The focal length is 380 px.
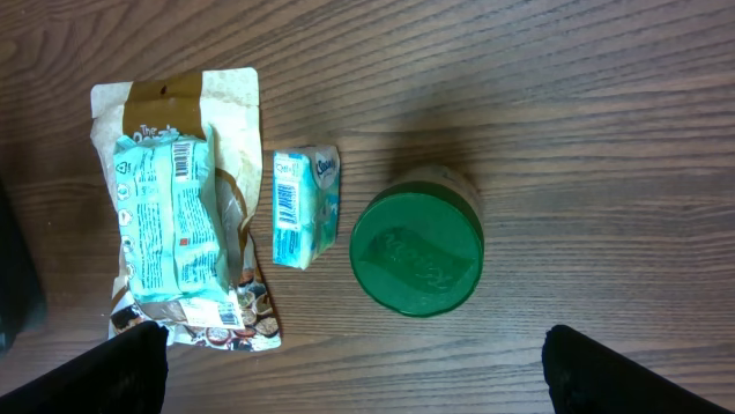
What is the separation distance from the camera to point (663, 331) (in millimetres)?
239

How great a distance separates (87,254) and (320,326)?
248mm

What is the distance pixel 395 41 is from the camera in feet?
0.777

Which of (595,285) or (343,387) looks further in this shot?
(343,387)

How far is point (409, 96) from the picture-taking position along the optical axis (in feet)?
0.798

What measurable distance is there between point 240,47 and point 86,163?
192 mm

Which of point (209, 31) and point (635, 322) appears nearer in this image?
point (635, 322)

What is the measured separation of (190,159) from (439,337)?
22.3cm

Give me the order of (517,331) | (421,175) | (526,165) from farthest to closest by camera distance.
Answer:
(517,331)
(526,165)
(421,175)

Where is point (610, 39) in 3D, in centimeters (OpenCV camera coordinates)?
(13.5, -9.3, 20.7)

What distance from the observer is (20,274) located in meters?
0.375

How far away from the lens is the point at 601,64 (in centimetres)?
21.1

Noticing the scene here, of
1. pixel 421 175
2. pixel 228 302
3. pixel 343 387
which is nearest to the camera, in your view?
pixel 421 175

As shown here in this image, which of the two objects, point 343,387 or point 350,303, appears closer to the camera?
point 350,303

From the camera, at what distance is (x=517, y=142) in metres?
0.233

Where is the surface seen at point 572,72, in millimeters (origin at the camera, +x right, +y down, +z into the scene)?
(119, -78, 216)

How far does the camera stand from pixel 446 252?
17.7 cm

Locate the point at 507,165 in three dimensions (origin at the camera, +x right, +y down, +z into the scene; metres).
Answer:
(0.089, -0.026, 0.238)

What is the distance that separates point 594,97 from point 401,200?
5.37 inches

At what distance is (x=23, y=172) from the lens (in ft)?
1.169

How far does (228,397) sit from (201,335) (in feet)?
0.296

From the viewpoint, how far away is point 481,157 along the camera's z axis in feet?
0.792

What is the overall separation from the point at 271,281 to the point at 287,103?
0.475 ft
